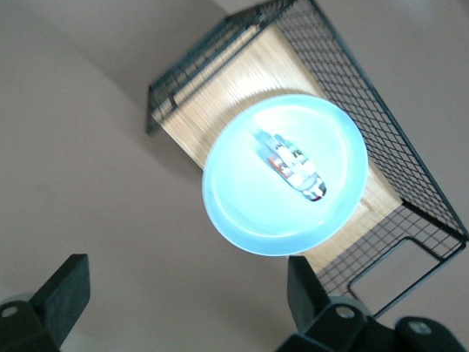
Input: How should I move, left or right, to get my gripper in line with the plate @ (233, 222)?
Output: right
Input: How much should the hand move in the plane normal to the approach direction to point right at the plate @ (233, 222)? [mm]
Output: right by 37, down by 44
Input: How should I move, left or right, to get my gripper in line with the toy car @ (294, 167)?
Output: right
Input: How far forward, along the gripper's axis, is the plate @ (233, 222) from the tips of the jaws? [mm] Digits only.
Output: 218
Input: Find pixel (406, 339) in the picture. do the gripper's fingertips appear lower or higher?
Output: higher
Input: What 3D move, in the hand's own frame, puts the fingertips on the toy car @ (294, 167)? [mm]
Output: right by 95, up by 26, forward by 177
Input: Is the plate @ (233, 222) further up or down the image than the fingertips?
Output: up
